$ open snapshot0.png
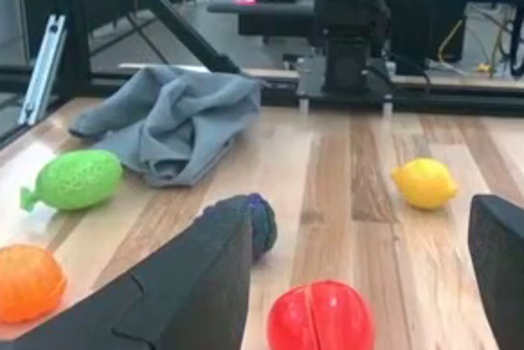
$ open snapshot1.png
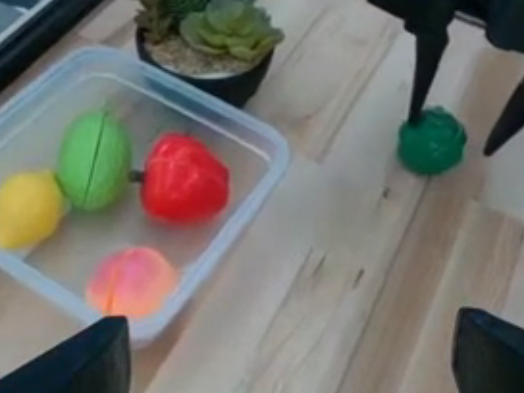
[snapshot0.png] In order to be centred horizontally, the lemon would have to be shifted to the left.
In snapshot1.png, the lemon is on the left.
